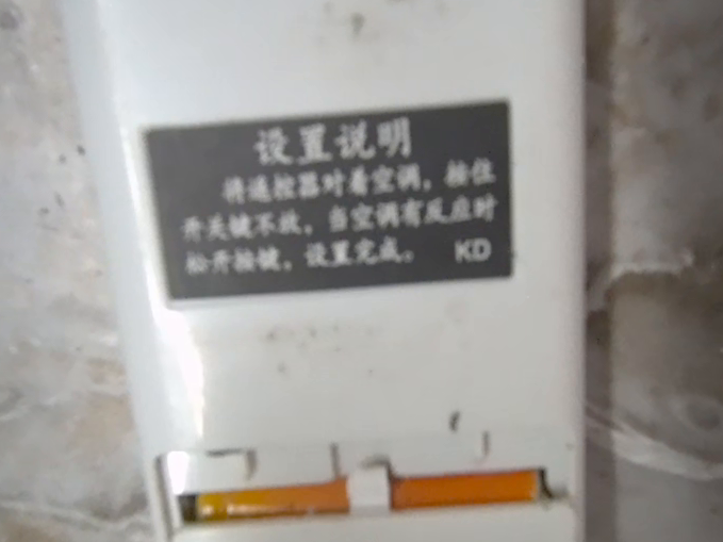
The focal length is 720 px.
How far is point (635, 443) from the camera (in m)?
0.10
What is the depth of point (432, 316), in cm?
7.6
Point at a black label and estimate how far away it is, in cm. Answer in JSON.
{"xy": [345, 200], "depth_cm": 7.3}
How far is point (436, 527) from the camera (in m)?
0.08
